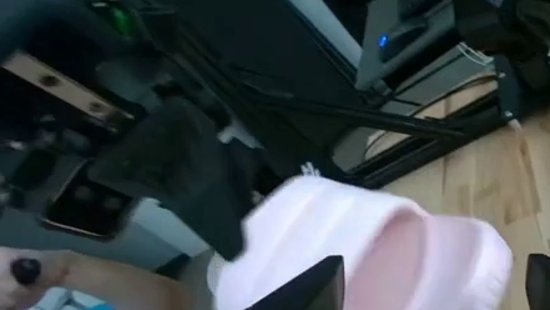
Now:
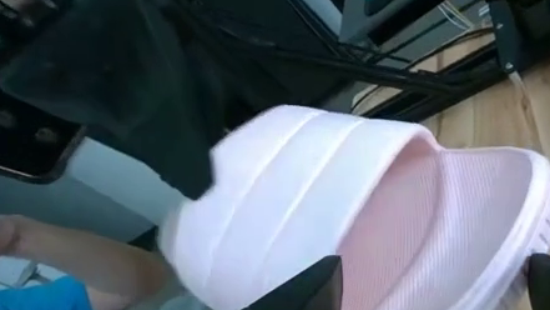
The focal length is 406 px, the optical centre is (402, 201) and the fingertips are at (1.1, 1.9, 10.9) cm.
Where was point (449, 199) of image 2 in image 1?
[430, 255]
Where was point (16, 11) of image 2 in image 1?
[103, 121]
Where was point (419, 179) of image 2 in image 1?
[407, 240]
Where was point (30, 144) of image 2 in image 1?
[100, 211]
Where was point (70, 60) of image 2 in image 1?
[141, 157]
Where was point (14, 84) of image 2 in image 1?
[100, 174]
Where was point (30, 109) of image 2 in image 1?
[105, 189]
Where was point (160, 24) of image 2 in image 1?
[207, 124]
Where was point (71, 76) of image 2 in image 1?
[140, 168]
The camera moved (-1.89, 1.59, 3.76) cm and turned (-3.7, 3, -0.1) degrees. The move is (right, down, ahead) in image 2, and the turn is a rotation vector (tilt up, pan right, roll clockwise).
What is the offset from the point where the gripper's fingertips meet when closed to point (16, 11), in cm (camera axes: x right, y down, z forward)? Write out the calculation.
Same point in image 1: (103, 121)
Lens distortion: small
Corrected for the turn = (103, 121) rotated by (3.7, -3, 0.1) degrees = (64, 89)
Parallax in y = 89 - 11 = 78 px
Pixels from centre = 89 - 201 = -112 px
Depth = (focal length * move down - pixels from centre * move ahead) / parallax = (406 * 1.59 - (-112) * 3.76) / 78 = (645.54 - (-421.12)) / 78 = 1066.66 / 78 = 13.7 cm
Right of the camera ≈ -13.2 cm
Down from the camera ≈ -6.4 cm
From the fingertips = (right, down, depth) - fingertips = (-13.2, -6.4, 13.7) - (1.1, 1.9, 10.9) = (-14.3, -8.3, 2.8) cm
Between the fingers? no
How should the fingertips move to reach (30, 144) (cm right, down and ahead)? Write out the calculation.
Same point in image 1: (100, 211)
Lens distortion: small
Corrected for the turn = (100, 211) rotated by (3.7, -3, 0.1) degrees = (65, 184)
Parallax in y = 184 - 144 = 40 px
Pixels from centre = 184 - 201 = -17 px
Depth = (focal length * move down - pixels from centre * move ahead) / parallax = (406 * 1.59 - (-17) * 3.76) / 40 = (645.54 - (-63.92)) / 40 = 709.46 / 40 = 17.7 cm
Right of the camera ≈ -16.5 cm
Down from the camera ≈ -2.5 cm
From the fingertips = (right, down, depth) - fingertips = (-16.5, -2.5, 17.7) - (1.1, 1.9, 10.9) = (-17.6, -4.4, 6.8) cm
Between the fingers? no
